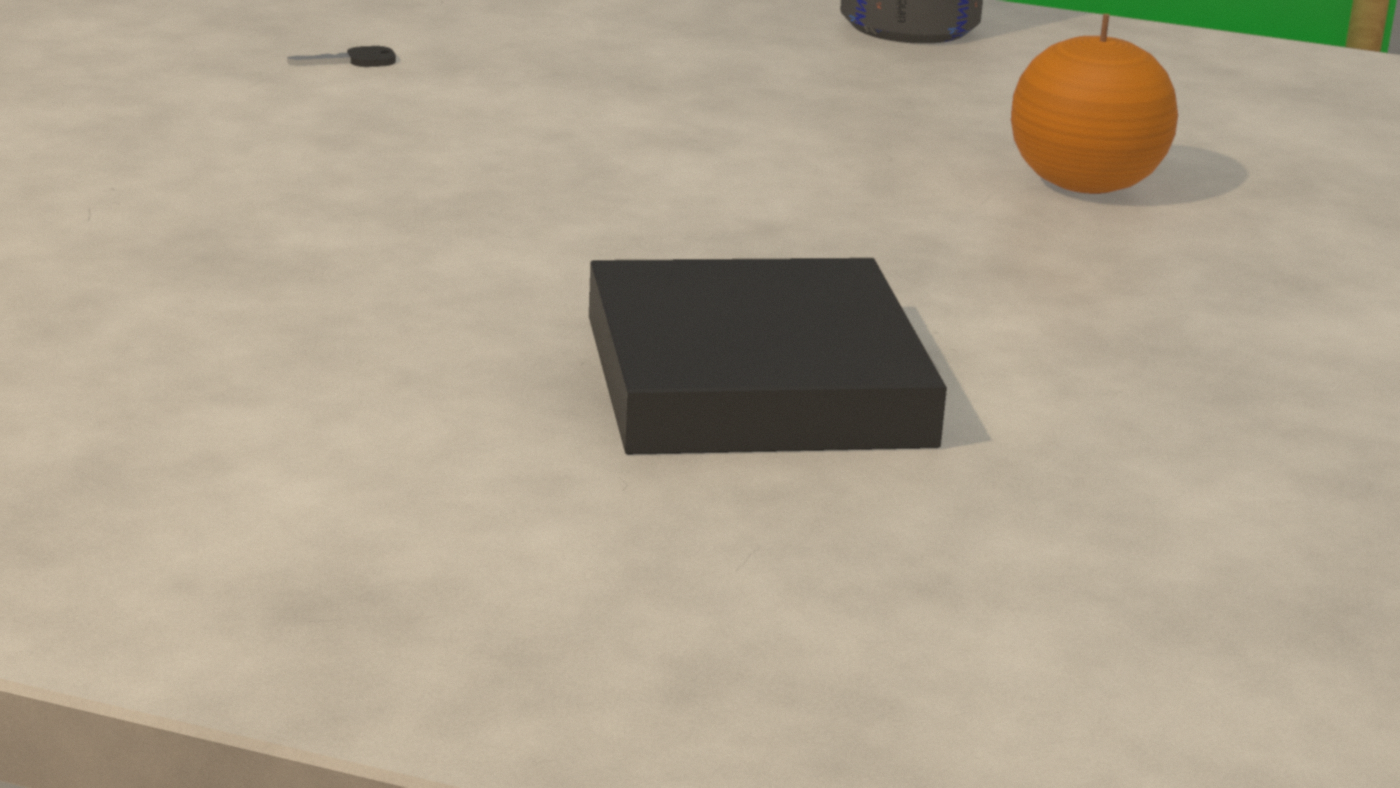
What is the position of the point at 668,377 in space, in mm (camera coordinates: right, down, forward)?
(-9, -5, 710)

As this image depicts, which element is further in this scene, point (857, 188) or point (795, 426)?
point (857, 188)

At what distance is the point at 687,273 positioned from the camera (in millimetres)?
784

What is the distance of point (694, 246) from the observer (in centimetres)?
86.3

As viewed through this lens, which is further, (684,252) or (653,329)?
(684,252)

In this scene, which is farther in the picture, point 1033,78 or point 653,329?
point 1033,78

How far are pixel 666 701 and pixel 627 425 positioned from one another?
0.133 metres

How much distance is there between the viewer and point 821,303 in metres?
0.767

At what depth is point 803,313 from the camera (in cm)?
75.9

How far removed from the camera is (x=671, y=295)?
76.6 cm

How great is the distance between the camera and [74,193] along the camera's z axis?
2.886 feet

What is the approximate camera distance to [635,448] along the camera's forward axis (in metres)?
0.709

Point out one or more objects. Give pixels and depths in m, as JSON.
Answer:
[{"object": "key", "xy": [351, 57], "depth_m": 1.032}]

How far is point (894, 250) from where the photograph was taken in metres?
0.869

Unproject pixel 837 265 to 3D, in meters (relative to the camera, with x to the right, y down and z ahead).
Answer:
(0.045, -0.042, 0.797)

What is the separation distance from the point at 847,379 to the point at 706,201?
0.673 feet

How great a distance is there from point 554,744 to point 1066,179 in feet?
1.373

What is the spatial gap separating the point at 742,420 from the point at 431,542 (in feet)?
0.346
